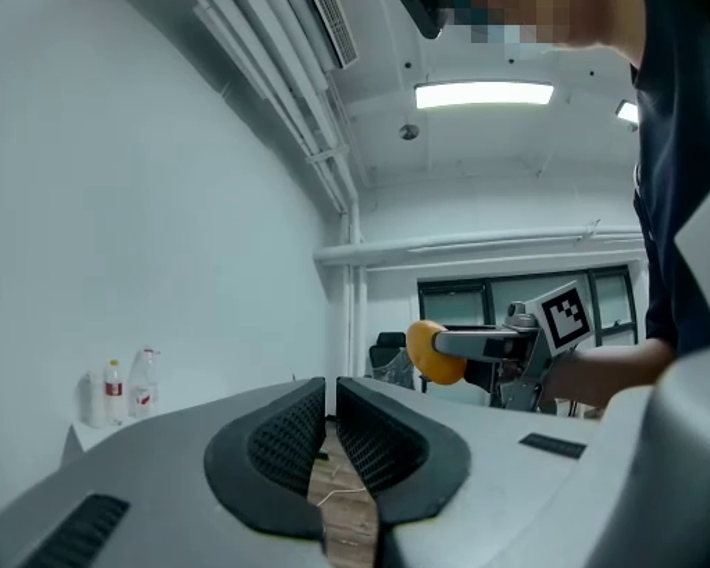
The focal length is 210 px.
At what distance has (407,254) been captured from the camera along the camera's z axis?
2.315 meters

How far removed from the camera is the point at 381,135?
2.218 meters

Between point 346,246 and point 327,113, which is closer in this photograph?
point 327,113

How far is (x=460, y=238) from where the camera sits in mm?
2118

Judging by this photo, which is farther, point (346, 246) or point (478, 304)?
point (478, 304)

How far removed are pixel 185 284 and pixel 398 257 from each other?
207.3cm

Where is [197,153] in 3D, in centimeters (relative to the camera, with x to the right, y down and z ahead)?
(-90.3, -77.0, 89.4)

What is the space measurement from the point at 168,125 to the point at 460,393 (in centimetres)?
361.1

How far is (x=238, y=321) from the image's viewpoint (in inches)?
49.09

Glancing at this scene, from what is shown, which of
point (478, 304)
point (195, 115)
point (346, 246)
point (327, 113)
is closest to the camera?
point (195, 115)

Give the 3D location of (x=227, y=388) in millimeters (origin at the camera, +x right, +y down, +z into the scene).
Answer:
(-779, 666, 1093)

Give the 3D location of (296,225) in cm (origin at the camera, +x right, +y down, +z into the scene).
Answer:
(-59.7, -60.6, 205.6)

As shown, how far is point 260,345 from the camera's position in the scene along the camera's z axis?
144.7cm

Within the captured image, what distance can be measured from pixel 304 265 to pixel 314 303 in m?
0.463

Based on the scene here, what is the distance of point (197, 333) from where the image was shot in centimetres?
93.5

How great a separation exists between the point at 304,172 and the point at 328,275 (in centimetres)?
136.3

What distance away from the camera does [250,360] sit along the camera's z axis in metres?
1.328

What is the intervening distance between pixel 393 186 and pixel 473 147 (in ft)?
3.979

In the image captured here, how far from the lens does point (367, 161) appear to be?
2644 millimetres

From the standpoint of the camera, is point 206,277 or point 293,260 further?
point 293,260

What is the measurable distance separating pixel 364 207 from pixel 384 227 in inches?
15.95

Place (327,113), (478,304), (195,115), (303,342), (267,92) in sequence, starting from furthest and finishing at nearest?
(478,304)
(303,342)
(327,113)
(267,92)
(195,115)

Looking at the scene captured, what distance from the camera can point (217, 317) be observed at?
42.48 inches
